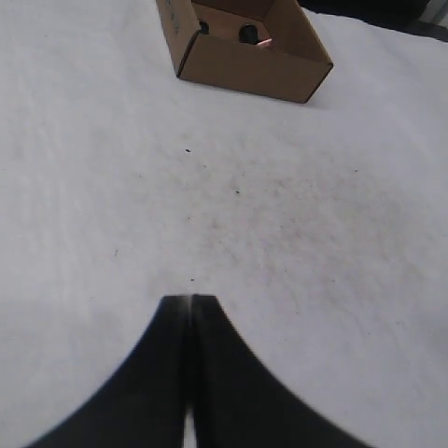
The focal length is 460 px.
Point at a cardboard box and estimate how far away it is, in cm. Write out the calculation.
Pixel: (289, 70)
Opposite edges: (170, 51), (325, 51)
Apparent span = 325 - 170 = 155 px
Actual span ≈ 15.9 cm
Depth = focal length * actual span / apparent span = 460 * 15.9 / 155 = 47.2 cm
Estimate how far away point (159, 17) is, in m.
0.49
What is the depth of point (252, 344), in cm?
28.2
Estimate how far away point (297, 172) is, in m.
0.41
